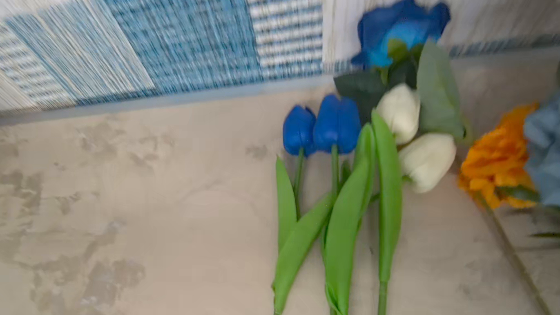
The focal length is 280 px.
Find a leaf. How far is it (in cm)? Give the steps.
Location: (306, 231)
Edges: (275, 294), (322, 197)
Size in the image = √((322 − 275)² + (294 − 197)²) = 108 px
True size ≈ 7.8 cm
Depth = focal length × true size ÷ size in the image = 280 × 7.8 ÷ 108 = 20.2 cm
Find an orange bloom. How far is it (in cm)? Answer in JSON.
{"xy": [494, 165], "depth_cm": 17.8}
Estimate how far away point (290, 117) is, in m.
0.235
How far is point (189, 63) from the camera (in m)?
0.328
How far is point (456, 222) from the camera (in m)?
0.206
